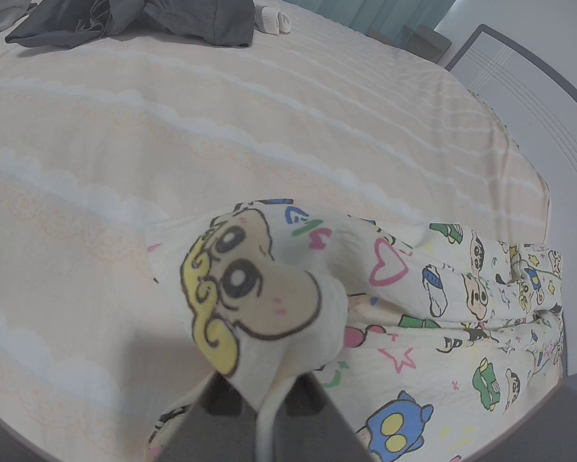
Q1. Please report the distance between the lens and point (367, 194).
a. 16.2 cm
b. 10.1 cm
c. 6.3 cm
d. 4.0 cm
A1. a

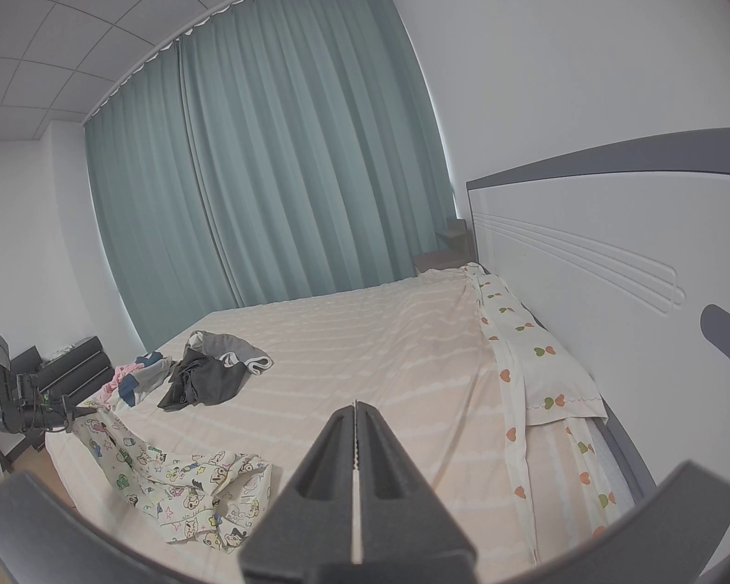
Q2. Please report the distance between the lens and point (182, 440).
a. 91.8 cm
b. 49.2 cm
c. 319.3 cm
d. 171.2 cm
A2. b

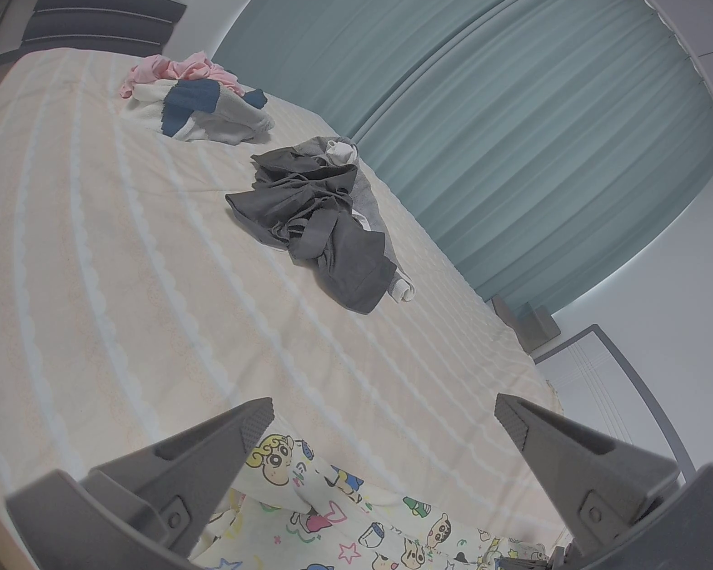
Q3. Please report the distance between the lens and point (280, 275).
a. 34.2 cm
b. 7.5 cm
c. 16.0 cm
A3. a

